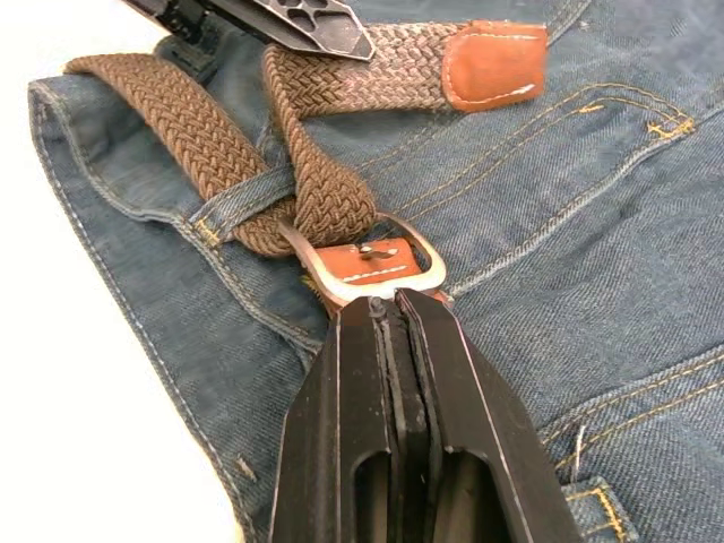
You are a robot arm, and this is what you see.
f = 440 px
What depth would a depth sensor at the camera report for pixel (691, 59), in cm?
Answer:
16.6cm
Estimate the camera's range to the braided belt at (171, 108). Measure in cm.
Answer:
13.3cm
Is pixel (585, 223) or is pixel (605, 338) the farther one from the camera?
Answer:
pixel (585, 223)
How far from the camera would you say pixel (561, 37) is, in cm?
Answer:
17.7cm
